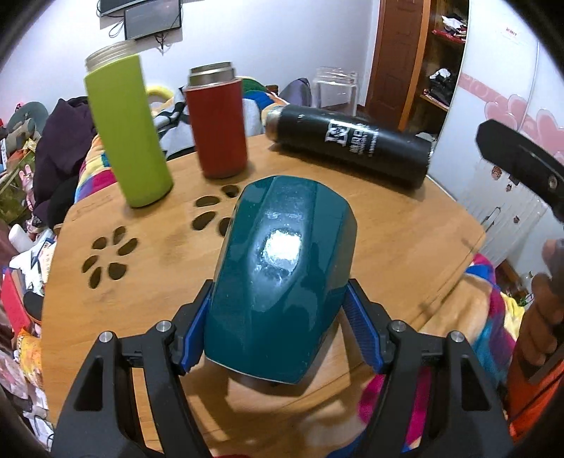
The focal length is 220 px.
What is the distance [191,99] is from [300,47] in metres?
1.911

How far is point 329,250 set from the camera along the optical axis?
0.093 meters

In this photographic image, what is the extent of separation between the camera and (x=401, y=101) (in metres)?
1.652

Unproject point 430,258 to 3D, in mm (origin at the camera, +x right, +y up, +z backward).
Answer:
(134, -27, -161)

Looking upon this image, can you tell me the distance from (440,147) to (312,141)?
4.477ft

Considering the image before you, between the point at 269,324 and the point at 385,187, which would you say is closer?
the point at 269,324

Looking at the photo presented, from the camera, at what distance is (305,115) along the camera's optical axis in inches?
9.23

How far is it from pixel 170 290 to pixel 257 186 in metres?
0.103

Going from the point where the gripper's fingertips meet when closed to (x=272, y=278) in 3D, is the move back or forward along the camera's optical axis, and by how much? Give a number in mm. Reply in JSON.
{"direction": "back", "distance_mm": 46}

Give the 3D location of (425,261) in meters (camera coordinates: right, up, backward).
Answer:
(0.125, -0.030, -0.158)

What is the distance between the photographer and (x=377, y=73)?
172.2 centimetres

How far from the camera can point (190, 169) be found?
0.846 ft

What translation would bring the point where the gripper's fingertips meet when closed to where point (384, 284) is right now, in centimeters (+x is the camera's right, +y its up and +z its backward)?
(7.6, -0.8, -1.4)

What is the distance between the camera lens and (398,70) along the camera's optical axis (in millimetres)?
1479

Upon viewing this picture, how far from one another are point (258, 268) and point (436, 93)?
5.528 feet

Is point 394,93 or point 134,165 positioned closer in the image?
point 134,165

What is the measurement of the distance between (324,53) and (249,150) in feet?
6.604

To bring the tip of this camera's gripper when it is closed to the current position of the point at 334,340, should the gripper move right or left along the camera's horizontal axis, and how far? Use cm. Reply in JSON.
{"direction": "right", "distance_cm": 3.2}

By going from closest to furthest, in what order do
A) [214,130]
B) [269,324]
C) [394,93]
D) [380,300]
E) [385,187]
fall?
[269,324] → [380,300] → [214,130] → [385,187] → [394,93]

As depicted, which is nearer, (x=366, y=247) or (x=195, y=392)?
(x=195, y=392)

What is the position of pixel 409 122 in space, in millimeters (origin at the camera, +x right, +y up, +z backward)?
(899, 750, -1212)

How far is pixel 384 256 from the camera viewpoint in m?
0.163

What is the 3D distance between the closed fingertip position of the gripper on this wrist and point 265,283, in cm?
4.9

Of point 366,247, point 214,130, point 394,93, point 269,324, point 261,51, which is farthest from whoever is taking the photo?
point 394,93

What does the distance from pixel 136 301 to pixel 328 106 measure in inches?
12.23

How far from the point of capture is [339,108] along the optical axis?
0.259m

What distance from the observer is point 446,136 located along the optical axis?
986 millimetres
